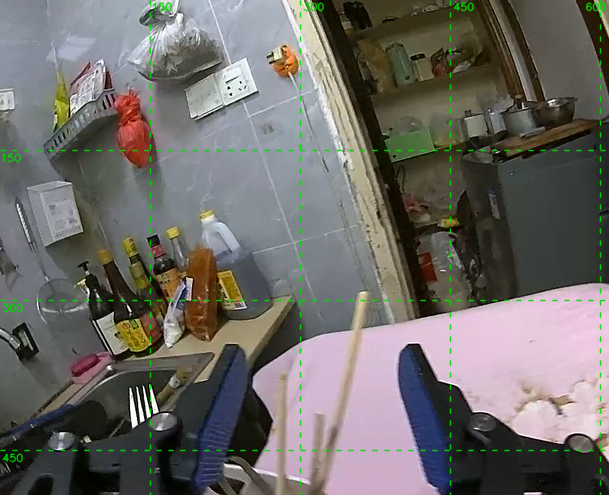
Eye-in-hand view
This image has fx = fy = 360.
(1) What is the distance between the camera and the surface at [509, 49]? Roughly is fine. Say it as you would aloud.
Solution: Fifty-seven inches
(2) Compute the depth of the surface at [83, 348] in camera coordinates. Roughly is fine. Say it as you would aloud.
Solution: Thirty-two inches
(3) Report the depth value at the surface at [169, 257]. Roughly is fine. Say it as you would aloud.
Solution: Thirty-five inches
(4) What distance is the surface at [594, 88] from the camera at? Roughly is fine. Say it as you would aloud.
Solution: Thirty-three inches
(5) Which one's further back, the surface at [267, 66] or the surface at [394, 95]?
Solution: The surface at [394, 95]
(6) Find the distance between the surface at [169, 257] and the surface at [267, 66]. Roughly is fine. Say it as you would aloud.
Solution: Twenty-one inches
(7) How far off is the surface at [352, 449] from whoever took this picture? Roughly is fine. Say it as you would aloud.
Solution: Thirteen inches
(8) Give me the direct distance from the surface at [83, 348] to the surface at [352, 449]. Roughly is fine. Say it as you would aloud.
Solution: Thirty-two inches
